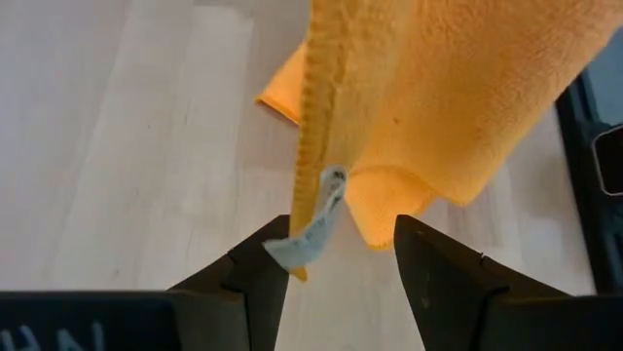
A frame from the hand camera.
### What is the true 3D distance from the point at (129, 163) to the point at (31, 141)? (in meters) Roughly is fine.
0.07 meters

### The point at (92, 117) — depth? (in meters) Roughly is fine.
0.21 meters

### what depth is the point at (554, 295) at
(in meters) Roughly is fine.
0.06 meters

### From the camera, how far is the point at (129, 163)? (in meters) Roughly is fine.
0.20 meters

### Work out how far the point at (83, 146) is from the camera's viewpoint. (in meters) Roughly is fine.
0.20 meters

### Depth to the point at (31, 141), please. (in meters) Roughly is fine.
0.20 meters

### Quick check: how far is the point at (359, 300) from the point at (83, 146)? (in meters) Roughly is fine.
0.20 meters

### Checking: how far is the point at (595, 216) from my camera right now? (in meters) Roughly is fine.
0.21 meters

